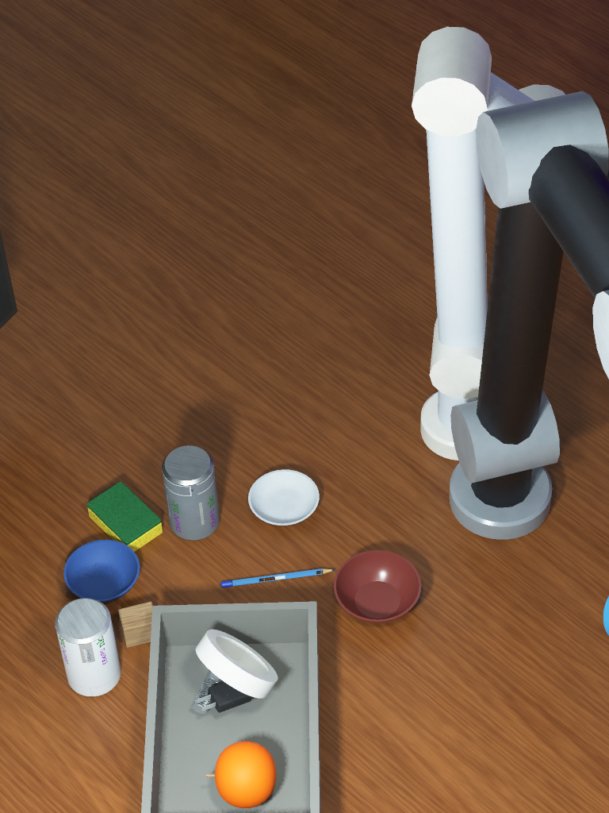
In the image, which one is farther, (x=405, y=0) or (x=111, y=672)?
(x=405, y=0)

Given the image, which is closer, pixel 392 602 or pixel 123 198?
pixel 392 602

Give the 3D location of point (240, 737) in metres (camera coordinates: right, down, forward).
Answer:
(-0.076, 0.395, 2.249)

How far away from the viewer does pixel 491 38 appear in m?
3.12

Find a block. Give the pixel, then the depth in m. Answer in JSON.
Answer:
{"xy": [136, 623], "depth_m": 2.317}

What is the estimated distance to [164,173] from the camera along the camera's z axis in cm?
292.5

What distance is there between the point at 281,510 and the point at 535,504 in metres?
0.33

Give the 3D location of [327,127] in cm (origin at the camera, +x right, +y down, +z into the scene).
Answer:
(3.7, -44.2, 298.5)

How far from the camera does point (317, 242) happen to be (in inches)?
110.69

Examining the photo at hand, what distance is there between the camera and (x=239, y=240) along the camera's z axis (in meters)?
2.82

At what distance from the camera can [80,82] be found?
3079mm

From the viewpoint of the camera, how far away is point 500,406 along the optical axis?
2.27 m

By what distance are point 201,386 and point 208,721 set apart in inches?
21.51

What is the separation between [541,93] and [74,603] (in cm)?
83.7

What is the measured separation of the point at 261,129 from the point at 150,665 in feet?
3.50

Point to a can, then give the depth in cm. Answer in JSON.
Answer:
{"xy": [88, 646], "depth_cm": 221.2}

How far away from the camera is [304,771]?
7.267 ft

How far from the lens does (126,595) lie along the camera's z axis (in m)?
2.40

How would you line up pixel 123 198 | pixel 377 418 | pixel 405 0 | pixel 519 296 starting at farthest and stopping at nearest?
pixel 405 0, pixel 123 198, pixel 377 418, pixel 519 296
